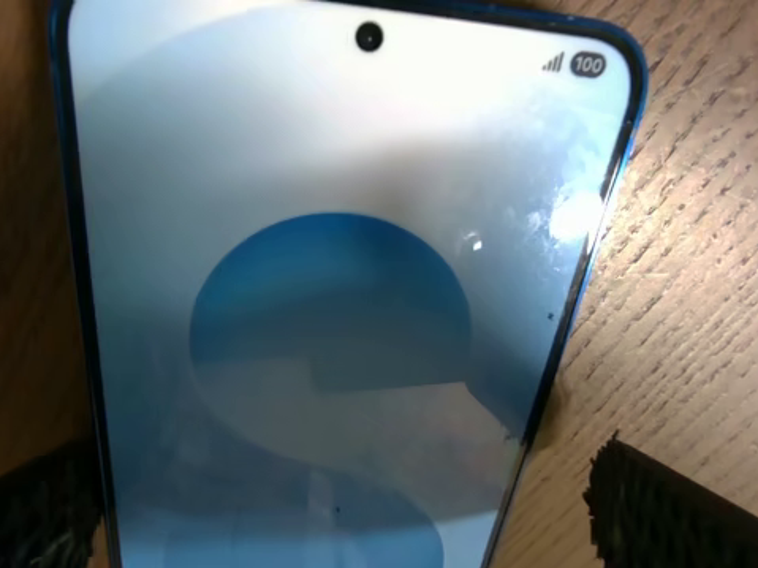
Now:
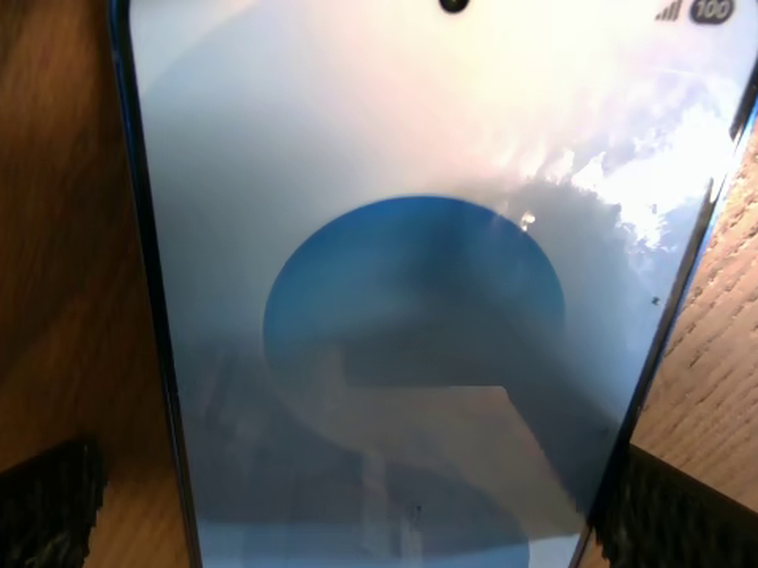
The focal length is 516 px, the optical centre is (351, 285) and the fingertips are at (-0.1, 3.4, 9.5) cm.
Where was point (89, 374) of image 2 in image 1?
[12, 376]
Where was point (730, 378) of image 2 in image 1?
[621, 390]
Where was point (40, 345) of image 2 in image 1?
out of view
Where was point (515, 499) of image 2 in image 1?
[430, 502]
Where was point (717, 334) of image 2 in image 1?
[609, 349]
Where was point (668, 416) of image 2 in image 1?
[569, 425]
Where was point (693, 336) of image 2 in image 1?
[589, 350]
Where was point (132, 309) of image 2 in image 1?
[60, 311]
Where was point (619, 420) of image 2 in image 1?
[522, 427]
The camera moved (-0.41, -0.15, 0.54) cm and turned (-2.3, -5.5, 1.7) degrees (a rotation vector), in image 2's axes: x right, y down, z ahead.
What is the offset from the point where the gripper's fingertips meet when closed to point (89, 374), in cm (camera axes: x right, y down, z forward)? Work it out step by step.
In image 1: (12, 376)
Lens distortion: small, but the point shifts too little to triangulate reliably
Estimated depth ≈ 8.8 cm
Right of the camera = (x - centre x) · depth / focal length = (89 - 351) · 8.8 / 516 = -4.5 cm
Down from the camera = (y - centre y) · depth / focal length = (374 - 285) · 8.8 / 516 = 1.5 cm
Offset = (right, down, depth) - fingertips = (-4.5, 1.5, 8.8) - (-0.1, 3.4, 9.5) = (-4.4, -1.9, -0.7) cm
Between the fingers? no
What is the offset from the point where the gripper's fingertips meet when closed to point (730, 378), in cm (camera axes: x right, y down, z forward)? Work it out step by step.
In image 1: (621, 390)
Lens distortion: small
With the camera's turn undone = (621, 390) rotated by (2.3, 5.5, -1.7) degrees = (688, 365)
Parallax in x = 688 - 730 = -42 px
Pixels from centre = 688 - 351 = 337 px
Depth = (focal length · move right - pixels from centre · move ahead) / parallax = (516 · (-0.41) - 337 · 0.54) / (-42) = (-211.56 - 181.98) / (-42) = -393.54 / (-42) = 9.4 cm
Right of the camera = (x - centre x) · depth / focal length = (730 - 351) · 9.4 / 516 = 6.9 cm
Down from the camera = (y - centre y) · depth / focal length = (378 - 285) · 9.4 / 516 = 1.7 cm
Offset = (right, down, depth) - fingertips = (6.9, 1.7, 9.4) - (-0.1, 3.4, 9.5) = (7.0, -1.7, -0.1) cm
Between the fingers? no
